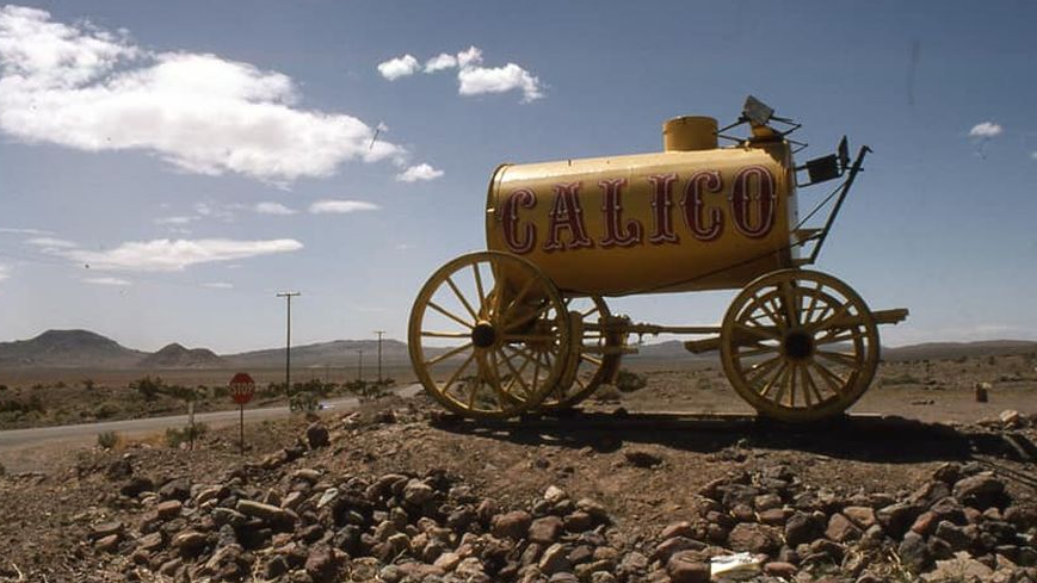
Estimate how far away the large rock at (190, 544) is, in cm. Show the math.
Edges: (171, 543), (209, 543)
Physical span ≈ 36.5 cm
Span in pixels = 209 − 171 = 38 px
Focal length ≈ 970 px
Distance = focal length × physical span / span in pixels = 970 × 36.5 / 38 = 931.7 cm
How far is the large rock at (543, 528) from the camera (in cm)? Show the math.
Edges: (528, 530), (562, 530)
Physical span ≈ 31.3 cm
Span in pixels = 562 − 528 = 34 px
Distance = focal length × physical span / span in pixels = 970 × 31.3 / 34 = 893.0 cm
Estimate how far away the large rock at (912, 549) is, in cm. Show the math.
Edges: (915, 531), (915, 572)
Physical span ≈ 32.7 cm
Span in pixels = 572 − 531 = 41 px
Distance = focal length × physical span / span in pixels = 970 × 32.7 / 41 = 773.6 cm
